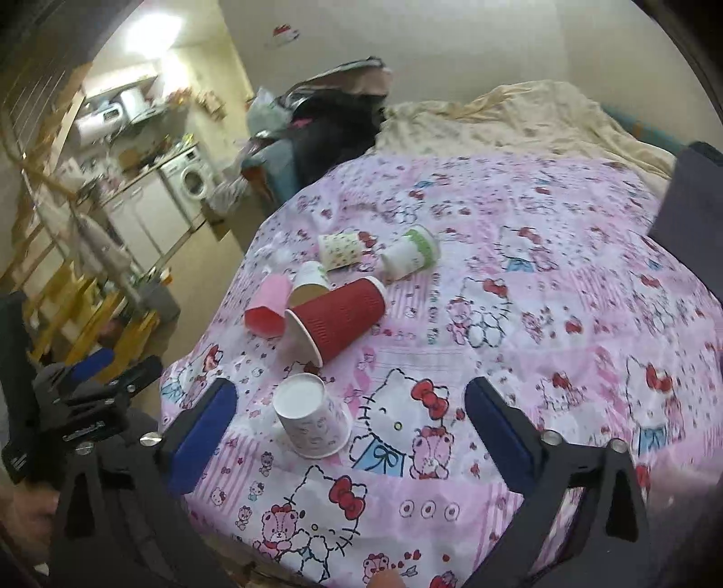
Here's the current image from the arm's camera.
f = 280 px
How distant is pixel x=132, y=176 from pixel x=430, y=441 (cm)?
~330.6 cm

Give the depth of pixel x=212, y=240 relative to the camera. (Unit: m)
Close to 2.181 m.

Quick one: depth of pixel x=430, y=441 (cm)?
Approximately 26.1 cm.

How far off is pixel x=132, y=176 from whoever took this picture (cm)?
Depth: 204.0 cm.

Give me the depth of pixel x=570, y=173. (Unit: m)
Maybe 0.585 m.

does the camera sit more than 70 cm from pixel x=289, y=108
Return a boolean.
true

